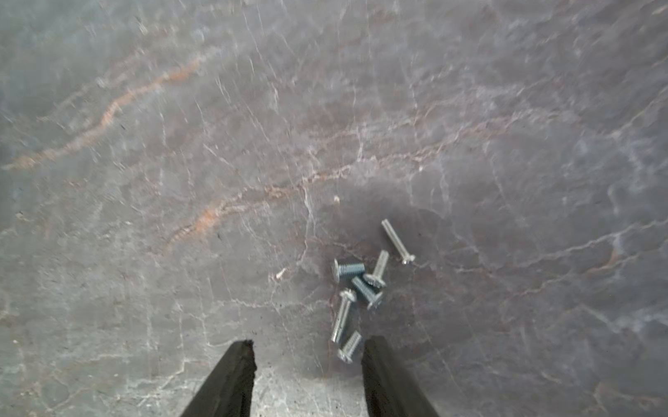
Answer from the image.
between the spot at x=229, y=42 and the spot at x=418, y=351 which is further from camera The spot at x=229, y=42
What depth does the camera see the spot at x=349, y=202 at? 14.9 cm
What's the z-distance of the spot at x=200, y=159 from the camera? 16.6 cm
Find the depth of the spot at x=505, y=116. 14.7 cm
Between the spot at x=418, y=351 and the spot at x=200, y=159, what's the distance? 15.5 cm
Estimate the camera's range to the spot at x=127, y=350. 14.9 cm
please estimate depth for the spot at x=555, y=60 14.9 cm
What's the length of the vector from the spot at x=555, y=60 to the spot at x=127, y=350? 27.0 cm
